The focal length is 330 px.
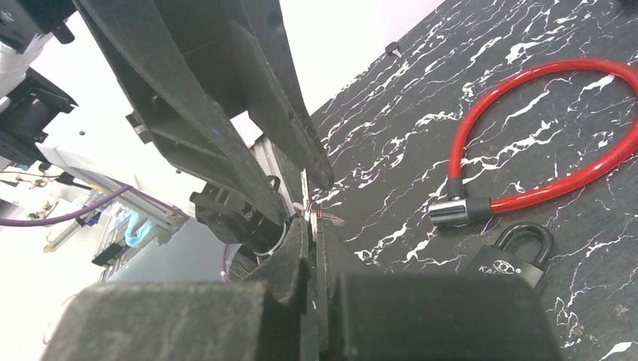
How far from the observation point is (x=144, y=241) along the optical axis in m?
0.80

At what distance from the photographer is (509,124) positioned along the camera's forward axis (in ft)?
1.24

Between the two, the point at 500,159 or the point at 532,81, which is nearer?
the point at 500,159

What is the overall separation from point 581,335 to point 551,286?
3.9 cm

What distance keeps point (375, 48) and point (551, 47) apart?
34.9 centimetres

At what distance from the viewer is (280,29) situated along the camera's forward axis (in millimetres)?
146

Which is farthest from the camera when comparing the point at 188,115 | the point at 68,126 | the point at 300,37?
the point at 300,37

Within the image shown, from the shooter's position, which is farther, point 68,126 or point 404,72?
point 404,72

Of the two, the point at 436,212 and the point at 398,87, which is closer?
the point at 436,212

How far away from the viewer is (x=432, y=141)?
0.43 m

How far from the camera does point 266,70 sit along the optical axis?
14.4cm

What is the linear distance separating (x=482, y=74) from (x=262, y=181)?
0.43 meters

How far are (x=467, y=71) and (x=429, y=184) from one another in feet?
0.66

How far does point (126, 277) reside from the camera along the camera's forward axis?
757 mm

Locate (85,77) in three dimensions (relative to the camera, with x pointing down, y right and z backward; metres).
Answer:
(-0.194, -0.428, -0.590)

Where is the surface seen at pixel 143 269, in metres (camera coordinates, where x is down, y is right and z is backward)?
(0.194, -0.398, -0.731)

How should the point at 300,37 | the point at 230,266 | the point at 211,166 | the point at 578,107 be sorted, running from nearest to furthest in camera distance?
the point at 211,166
the point at 578,107
the point at 230,266
the point at 300,37

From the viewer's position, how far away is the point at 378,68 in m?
0.63

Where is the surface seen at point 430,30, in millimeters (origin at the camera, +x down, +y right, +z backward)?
(-284, 206, -600)

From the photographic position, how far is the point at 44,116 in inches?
14.95

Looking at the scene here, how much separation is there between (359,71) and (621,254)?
0.53 m

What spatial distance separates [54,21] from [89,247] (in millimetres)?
1038

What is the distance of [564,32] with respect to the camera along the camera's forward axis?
0.41 m
